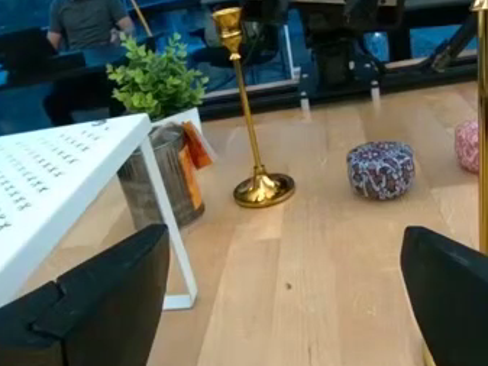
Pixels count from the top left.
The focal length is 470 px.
camera range to the tall shiny gold metal candlestick near <267, 188> = 0.500 metres.
